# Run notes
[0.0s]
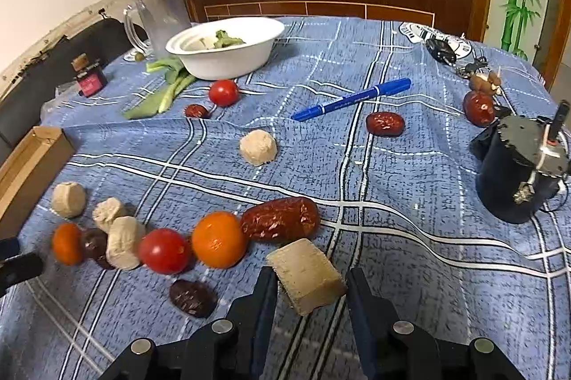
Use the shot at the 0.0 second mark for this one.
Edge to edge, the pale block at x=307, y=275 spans 2 cm.
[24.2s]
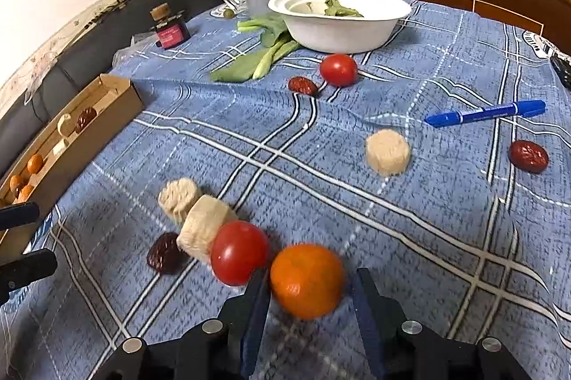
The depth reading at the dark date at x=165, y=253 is 14 cm.
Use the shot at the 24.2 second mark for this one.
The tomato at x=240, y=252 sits 12 cm from the camera.
